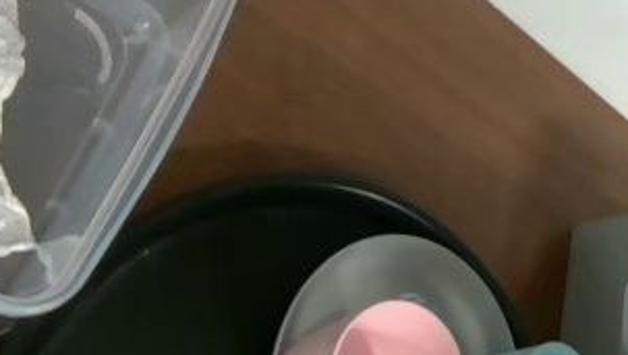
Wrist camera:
closer one? pixel x=378, y=150 / pixel x=291, y=185
Pixel x=291, y=185

closer one? pixel x=421, y=318 / pixel x=506, y=152
Pixel x=421, y=318

closer one? pixel x=137, y=285 / pixel x=560, y=148
Pixel x=137, y=285

